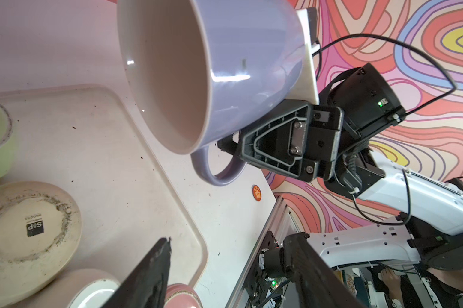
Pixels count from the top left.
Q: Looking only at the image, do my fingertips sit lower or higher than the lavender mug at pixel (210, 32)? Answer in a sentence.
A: The fingertips are lower in the image.
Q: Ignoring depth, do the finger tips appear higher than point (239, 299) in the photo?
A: Yes.
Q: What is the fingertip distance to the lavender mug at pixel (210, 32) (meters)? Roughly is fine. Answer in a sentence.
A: Measured at the fingertips, my distance to the lavender mug at pixel (210, 32) is 0.09 m.
